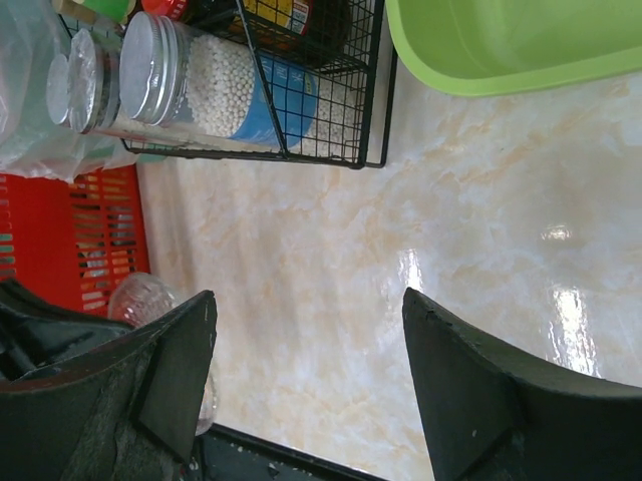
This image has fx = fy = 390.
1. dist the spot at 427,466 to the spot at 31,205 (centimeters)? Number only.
58.8
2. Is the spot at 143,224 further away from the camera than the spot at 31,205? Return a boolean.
true
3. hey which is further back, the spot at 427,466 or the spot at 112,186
spot at 112,186
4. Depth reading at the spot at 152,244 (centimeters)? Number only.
65.2
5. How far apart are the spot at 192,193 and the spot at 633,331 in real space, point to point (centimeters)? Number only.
50.3
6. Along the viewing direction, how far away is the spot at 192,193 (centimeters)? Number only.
55.2
